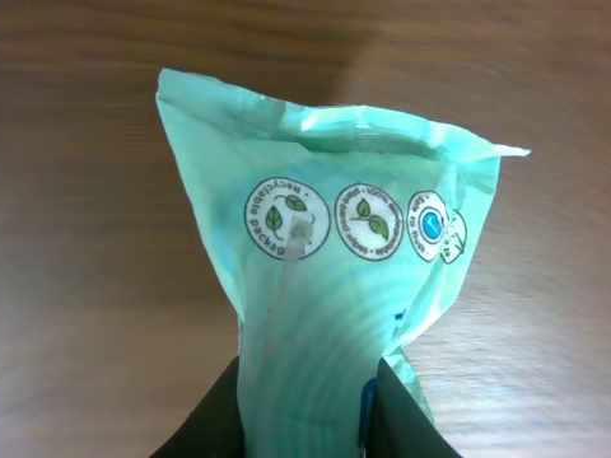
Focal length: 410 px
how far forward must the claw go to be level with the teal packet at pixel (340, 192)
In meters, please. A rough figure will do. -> 0.01 meters
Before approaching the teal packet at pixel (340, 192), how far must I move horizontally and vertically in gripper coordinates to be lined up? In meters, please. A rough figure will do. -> right by 0.01 meters / up by 0.04 meters
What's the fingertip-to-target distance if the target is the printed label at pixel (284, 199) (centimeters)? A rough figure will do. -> 4 centimeters
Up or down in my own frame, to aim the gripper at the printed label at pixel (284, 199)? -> up
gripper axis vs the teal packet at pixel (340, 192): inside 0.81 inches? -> no
